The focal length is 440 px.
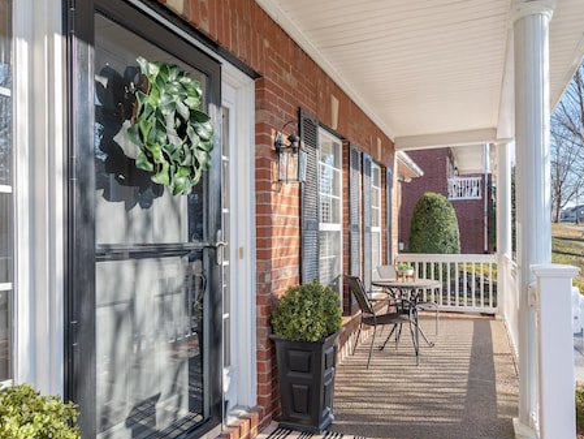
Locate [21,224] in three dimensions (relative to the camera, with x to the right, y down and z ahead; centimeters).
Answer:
(-93, 2, 159)

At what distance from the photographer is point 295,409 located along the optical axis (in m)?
2.86

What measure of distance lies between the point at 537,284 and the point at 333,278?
2.84 metres

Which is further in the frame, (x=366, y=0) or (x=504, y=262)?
(x=504, y=262)

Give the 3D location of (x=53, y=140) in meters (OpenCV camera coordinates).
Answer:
(-0.84, -0.28, 1.64)

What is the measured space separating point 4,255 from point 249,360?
1.68 meters

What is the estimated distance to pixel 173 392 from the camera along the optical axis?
223 cm

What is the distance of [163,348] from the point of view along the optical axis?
216 cm

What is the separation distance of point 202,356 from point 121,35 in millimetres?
1610

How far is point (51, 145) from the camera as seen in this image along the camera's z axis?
5.36 feet

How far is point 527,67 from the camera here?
106 inches

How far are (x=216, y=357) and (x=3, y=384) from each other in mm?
1131

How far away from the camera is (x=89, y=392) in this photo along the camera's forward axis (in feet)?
5.53

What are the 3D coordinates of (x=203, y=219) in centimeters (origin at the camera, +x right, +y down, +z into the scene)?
(-47, 0, 242)

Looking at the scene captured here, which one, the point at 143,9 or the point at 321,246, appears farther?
the point at 321,246

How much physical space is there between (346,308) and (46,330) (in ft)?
12.7

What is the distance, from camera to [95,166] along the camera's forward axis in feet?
5.87

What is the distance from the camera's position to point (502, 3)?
9.98 ft

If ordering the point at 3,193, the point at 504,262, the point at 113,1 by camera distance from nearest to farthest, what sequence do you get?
1. the point at 3,193
2. the point at 113,1
3. the point at 504,262

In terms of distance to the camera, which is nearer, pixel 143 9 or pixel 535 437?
pixel 143 9

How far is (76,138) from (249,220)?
1394mm

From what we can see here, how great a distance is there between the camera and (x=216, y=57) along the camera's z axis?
2.58 m

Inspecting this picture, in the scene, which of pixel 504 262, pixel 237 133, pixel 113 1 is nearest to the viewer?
pixel 113 1
